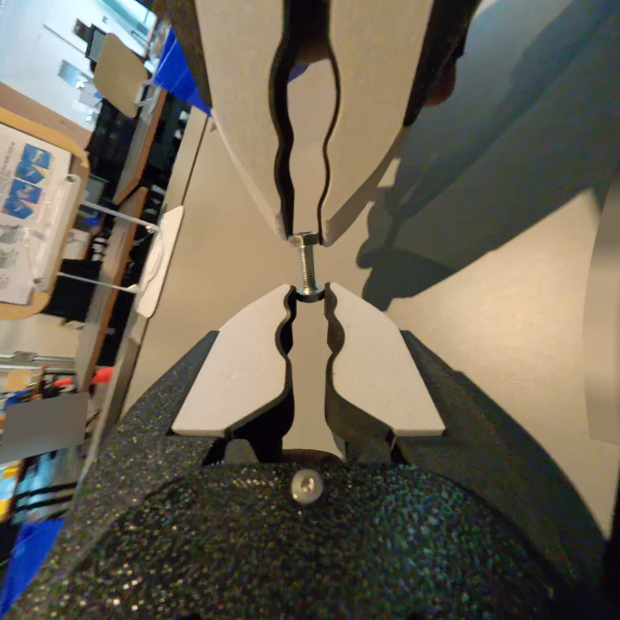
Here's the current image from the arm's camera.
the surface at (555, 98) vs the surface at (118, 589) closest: the surface at (118, 589)
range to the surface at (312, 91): 27.1 cm
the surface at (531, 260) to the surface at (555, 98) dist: 7.8 cm
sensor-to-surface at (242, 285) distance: 28.0 cm
